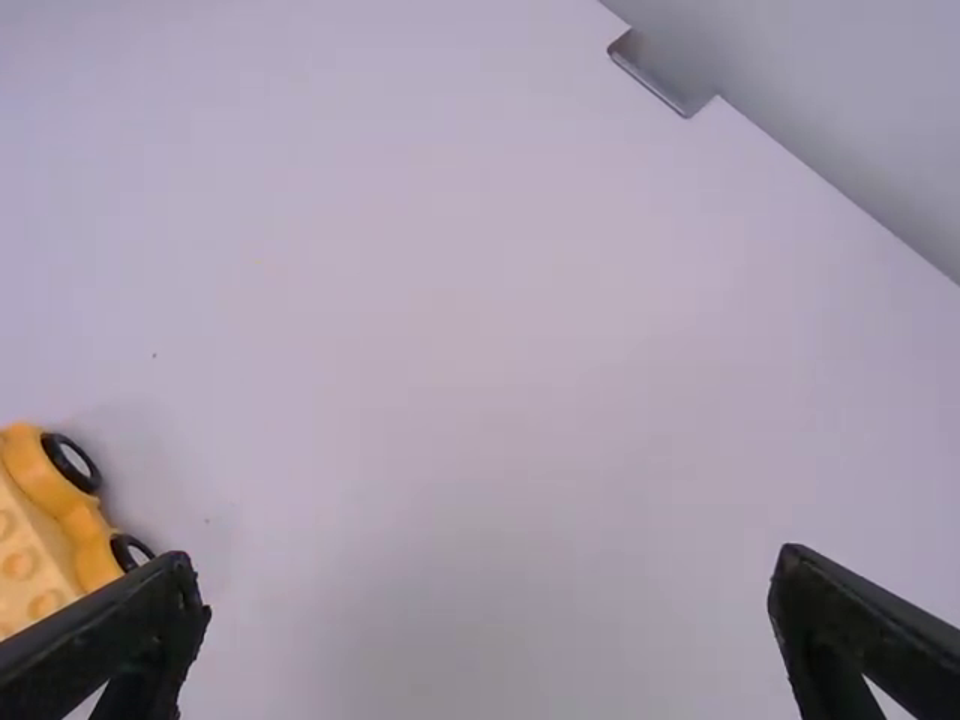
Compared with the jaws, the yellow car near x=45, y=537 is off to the left.
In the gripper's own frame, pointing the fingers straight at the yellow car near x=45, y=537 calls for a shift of 144 mm left and 61 mm down.
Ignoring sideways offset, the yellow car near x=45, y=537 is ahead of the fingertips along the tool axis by 77 mm.
